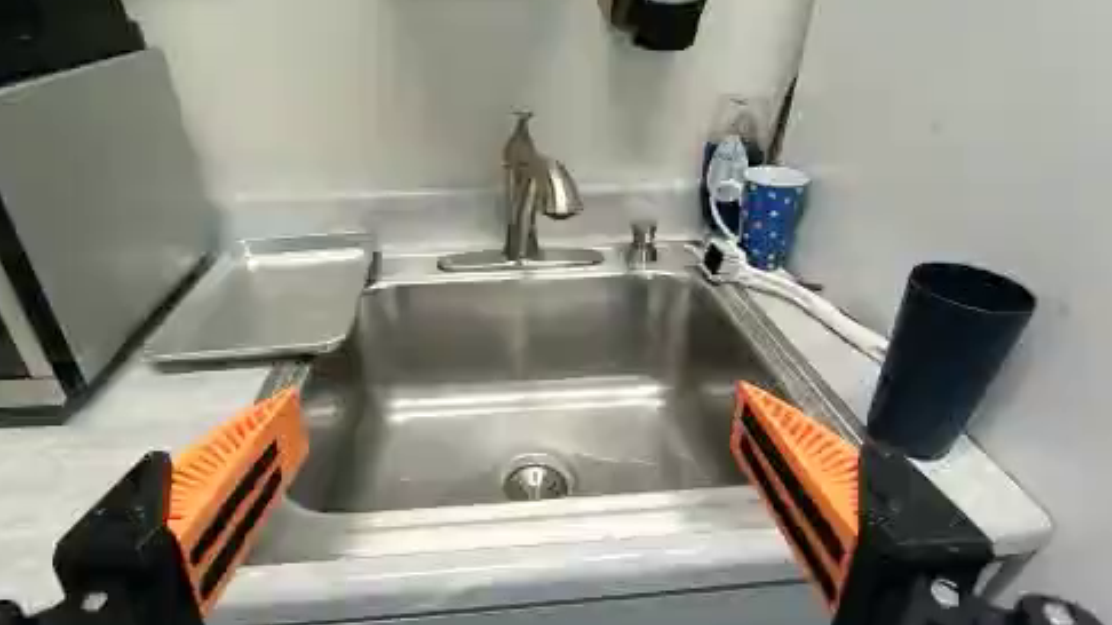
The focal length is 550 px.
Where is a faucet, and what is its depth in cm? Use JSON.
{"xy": [541, 184], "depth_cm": 63.1}
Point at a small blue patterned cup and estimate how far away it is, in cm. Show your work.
Location: (774, 193)
Edges: (742, 208), (795, 223)
Apparent size = √((795 − 742)² + (223 − 208)²) = 55 px
Real size ≈ 7.6 cm
Distance from the camera = focal length × real size ÷ apparent size = 550 × 7.6 ÷ 55 = 76.0 cm
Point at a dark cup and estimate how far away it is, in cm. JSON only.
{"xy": [962, 314], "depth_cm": 43.0}
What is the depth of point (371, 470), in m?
0.754
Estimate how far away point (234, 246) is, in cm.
87.7
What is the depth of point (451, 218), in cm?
91.0
